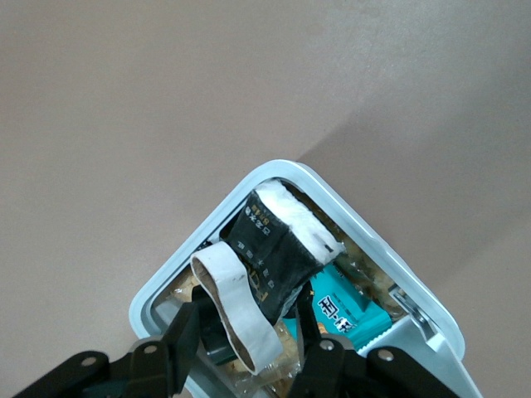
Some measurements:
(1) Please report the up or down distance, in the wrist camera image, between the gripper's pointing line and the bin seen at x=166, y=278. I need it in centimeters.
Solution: 0.6 cm up
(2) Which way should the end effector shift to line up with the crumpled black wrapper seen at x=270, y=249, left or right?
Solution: Right
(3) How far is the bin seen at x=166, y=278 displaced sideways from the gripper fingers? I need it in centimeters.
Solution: 5.3 cm to the left
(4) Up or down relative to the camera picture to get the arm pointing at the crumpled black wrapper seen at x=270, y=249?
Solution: Up
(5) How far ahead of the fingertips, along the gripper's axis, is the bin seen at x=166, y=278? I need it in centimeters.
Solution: 4.0 cm
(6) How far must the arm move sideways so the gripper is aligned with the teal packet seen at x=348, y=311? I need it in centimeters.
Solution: 6.0 cm to the right
